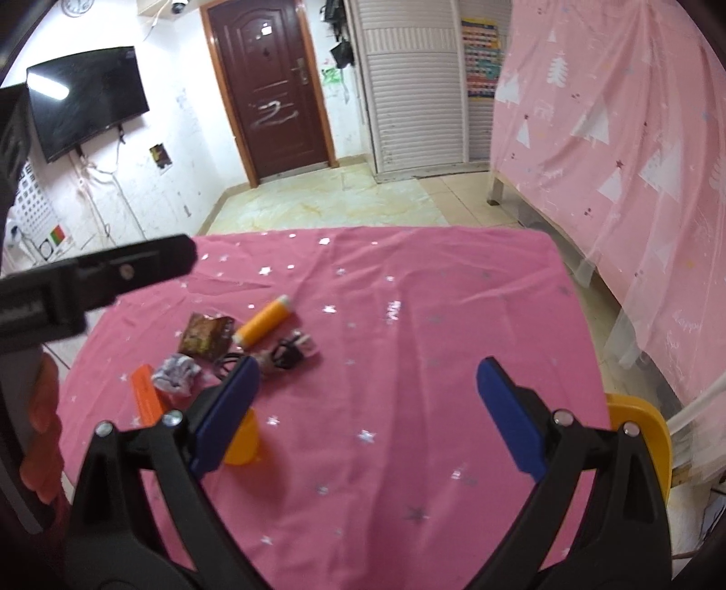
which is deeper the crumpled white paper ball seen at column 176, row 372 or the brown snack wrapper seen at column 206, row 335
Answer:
the brown snack wrapper
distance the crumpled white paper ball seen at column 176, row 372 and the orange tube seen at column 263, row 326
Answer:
8.4 cm
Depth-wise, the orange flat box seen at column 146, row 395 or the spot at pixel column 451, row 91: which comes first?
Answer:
the orange flat box seen at column 146, row 395
